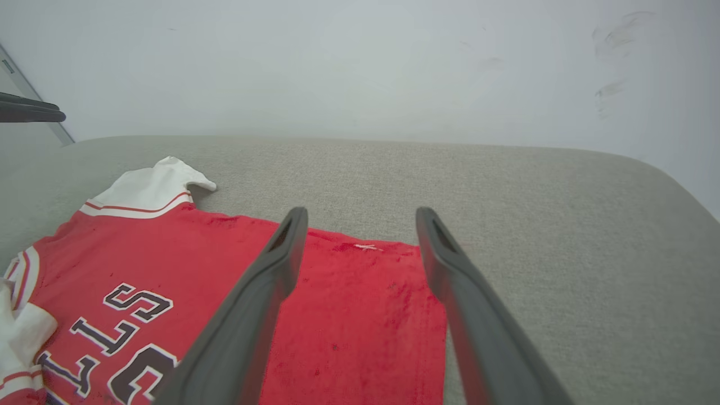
Pixel (107, 301) sits 24 cm from the camera.
Of pixel (424, 31) and pixel (360, 178), the more remote from the camera is pixel (424, 31).
distance from pixel (107, 301) to pixel (152, 14) is roughly 63 cm
The depth at pixel (622, 176) is 32 cm.
Between pixel (175, 199) and pixel (152, 14), the more distant from the lens is pixel (152, 14).
